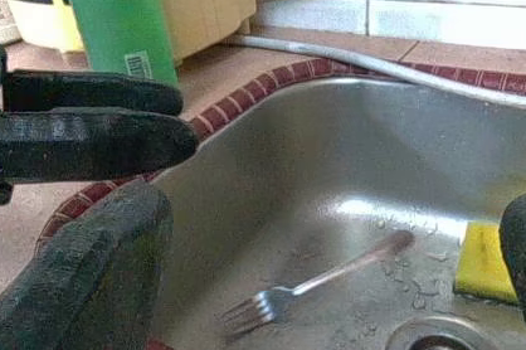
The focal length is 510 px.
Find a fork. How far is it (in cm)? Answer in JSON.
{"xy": [267, 306], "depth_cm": 43.6}
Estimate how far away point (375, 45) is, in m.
0.497
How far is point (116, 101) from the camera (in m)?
0.232
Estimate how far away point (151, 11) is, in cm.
35.3
